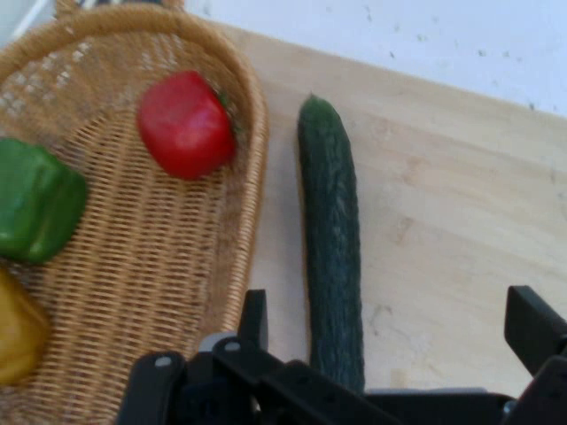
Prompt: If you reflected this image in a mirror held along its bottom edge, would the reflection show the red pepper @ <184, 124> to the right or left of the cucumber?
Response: left

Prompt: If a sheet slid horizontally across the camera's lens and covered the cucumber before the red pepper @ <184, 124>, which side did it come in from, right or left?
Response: right

